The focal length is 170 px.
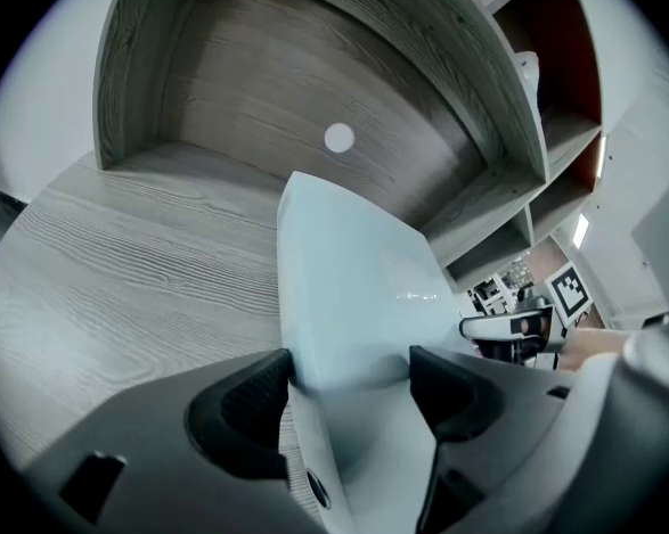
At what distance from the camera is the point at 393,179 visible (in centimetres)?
31.9

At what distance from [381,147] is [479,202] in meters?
0.247

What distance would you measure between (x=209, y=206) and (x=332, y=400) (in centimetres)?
23.3

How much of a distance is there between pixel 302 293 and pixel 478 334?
0.695 ft

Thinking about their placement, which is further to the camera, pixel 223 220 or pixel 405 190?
pixel 405 190

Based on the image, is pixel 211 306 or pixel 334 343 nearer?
pixel 334 343

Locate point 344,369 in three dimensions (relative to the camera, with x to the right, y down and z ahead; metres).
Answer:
(0.004, 0.049, 0.074)

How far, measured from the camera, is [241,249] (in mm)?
178

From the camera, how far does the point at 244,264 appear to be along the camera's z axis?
17.2 cm

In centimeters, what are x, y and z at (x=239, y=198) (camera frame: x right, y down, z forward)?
(-13.3, -9.5, 21.7)

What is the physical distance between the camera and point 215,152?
0.237 meters

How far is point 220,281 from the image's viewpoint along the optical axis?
0.149m

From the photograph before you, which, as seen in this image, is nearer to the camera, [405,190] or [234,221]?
[234,221]

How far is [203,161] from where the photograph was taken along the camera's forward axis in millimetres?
213

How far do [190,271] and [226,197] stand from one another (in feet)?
0.389

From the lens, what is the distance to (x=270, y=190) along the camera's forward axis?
0.864 feet

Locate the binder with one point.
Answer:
[353, 272]

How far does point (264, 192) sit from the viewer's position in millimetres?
252
